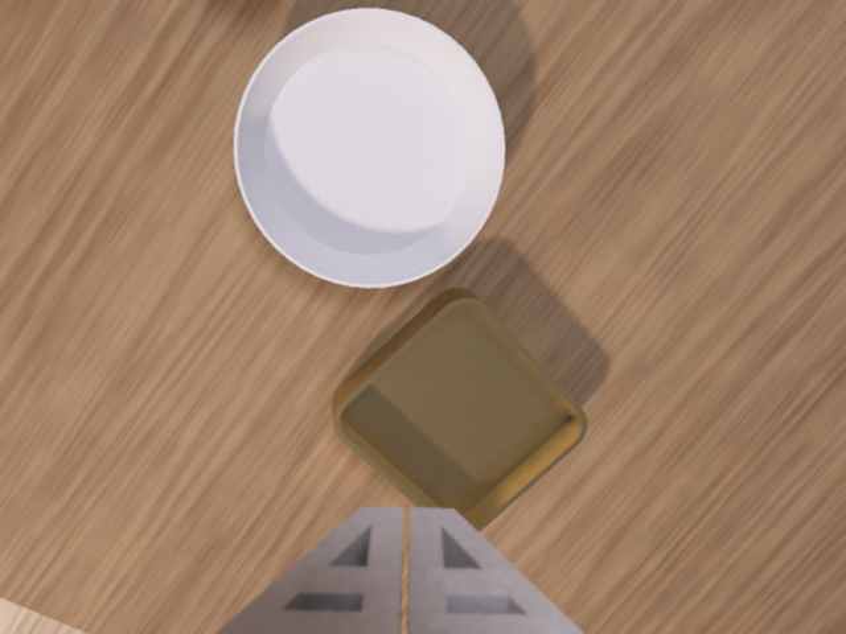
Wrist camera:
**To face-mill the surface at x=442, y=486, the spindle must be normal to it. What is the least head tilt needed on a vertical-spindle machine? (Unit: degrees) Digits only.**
0

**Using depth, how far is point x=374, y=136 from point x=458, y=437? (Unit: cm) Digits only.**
21

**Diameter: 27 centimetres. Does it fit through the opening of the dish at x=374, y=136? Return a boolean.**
false

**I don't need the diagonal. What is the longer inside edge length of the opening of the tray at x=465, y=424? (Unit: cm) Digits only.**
13

